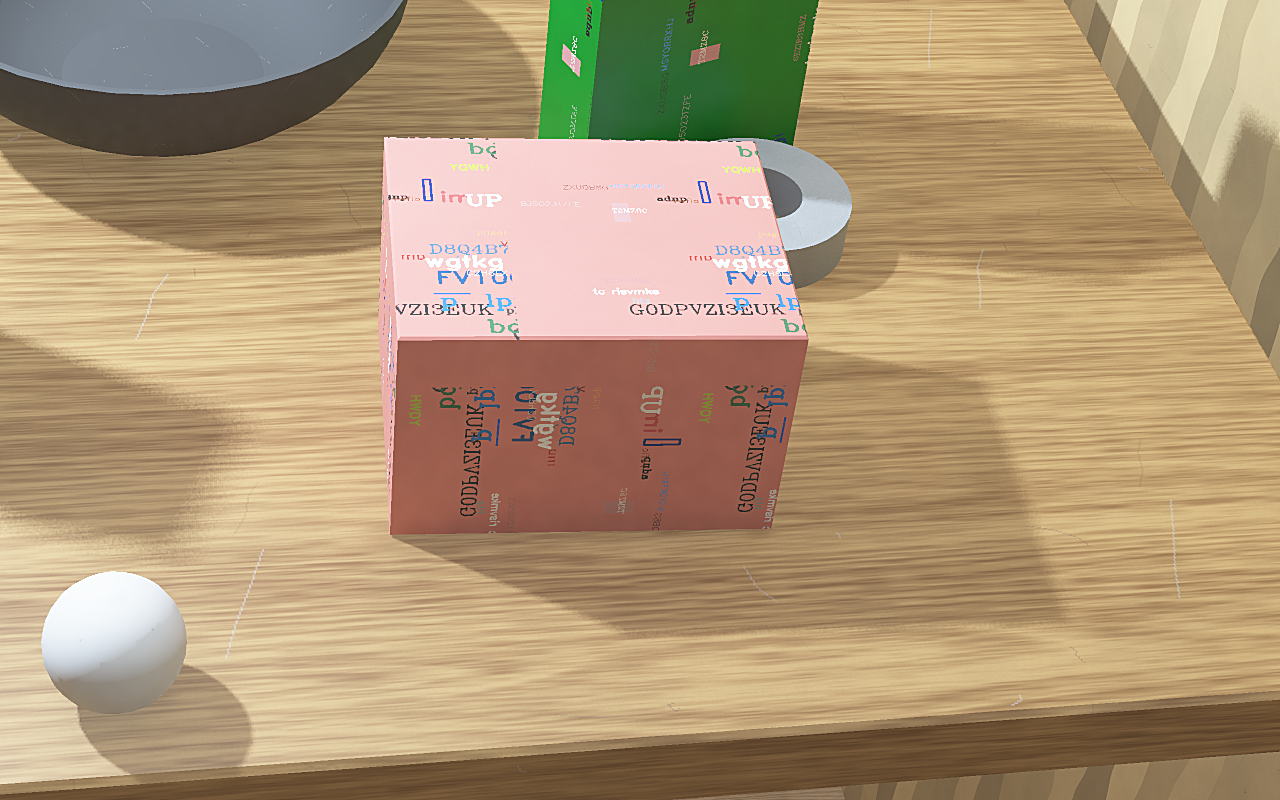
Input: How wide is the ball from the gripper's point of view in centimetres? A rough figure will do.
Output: 4 centimeters
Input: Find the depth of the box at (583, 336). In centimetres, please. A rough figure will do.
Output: 66 centimeters
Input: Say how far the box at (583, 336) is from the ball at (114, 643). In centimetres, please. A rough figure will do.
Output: 16 centimeters
